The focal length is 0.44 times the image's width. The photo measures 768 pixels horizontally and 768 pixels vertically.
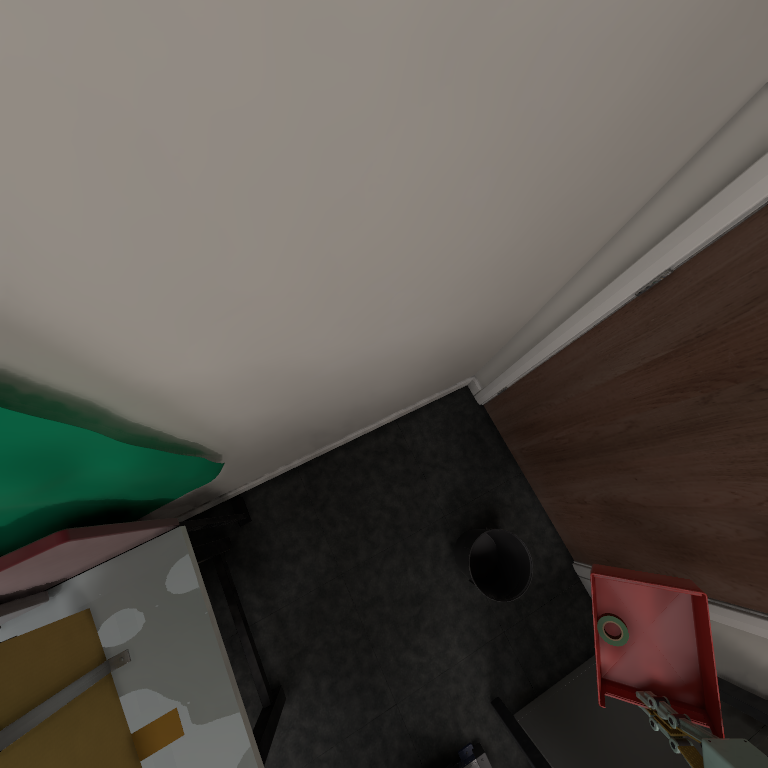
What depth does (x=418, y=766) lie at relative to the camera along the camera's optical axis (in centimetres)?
130.3

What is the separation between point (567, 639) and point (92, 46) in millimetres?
2002

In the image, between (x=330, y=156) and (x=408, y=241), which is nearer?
(x=330, y=156)

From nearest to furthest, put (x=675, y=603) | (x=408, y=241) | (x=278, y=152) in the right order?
(x=278, y=152)
(x=408, y=241)
(x=675, y=603)

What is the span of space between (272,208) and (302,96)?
91 millimetres

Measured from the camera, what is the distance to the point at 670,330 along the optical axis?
2.538ft

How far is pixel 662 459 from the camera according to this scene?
929 mm

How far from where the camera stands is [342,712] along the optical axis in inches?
52.44

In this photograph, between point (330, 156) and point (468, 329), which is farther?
point (468, 329)

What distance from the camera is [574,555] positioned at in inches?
60.77

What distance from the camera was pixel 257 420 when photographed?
0.80 metres

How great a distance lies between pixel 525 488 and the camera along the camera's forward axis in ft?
5.42

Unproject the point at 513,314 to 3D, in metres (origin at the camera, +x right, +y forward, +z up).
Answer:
(0.370, 1.015, 0.198)

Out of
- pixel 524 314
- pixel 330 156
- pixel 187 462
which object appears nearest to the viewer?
pixel 330 156

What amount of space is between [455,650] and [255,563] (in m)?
0.88

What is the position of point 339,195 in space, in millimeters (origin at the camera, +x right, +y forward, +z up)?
(-41, 329, 175)

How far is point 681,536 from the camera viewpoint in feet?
3.20

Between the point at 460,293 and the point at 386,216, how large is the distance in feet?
1.09

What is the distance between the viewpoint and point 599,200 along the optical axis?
0.60 m

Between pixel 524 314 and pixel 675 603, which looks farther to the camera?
pixel 524 314

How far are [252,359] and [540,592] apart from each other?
5.274ft

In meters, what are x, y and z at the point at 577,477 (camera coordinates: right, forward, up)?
(0.705, 1.294, -0.341)

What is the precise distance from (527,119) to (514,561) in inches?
58.34
